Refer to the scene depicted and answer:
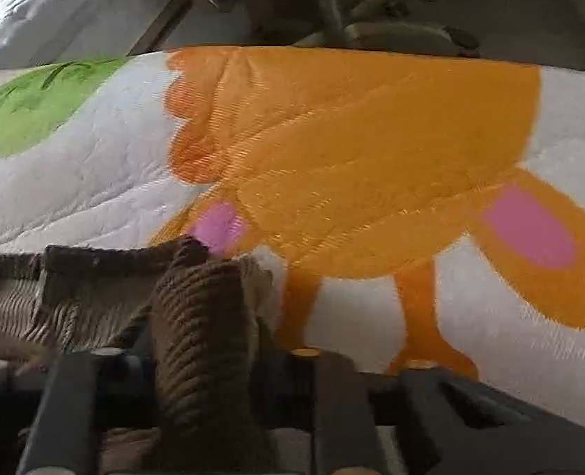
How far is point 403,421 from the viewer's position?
8.2cm

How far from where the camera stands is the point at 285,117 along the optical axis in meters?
0.223

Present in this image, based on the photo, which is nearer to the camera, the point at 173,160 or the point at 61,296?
the point at 61,296

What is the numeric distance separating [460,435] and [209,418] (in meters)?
0.048

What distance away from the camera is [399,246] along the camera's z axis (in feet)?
0.573

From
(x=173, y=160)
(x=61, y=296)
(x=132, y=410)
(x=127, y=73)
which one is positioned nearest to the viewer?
(x=132, y=410)

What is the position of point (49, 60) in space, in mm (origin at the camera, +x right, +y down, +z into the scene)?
(-327, -243, 631)

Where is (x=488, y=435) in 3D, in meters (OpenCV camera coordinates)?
(0.029, 0.028, 0.068)

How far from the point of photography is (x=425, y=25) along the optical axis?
1088 mm

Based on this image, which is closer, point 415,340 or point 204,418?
point 204,418

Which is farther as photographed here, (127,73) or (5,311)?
(127,73)

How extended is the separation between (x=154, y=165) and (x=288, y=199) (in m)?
0.069

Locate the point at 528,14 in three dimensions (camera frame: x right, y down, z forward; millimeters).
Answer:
(654, -573, 1213)

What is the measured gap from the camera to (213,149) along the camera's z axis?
0.223 m

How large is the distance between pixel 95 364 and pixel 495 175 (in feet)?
0.490

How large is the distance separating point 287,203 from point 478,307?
8.1 cm

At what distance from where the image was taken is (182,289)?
109mm

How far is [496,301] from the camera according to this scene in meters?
0.153

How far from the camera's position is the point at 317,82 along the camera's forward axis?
23.1cm

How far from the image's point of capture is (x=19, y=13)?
2.042 ft

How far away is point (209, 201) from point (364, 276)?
0.072 m

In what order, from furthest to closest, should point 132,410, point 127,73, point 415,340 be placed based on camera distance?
1. point 127,73
2. point 415,340
3. point 132,410

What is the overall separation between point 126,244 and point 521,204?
0.153 metres
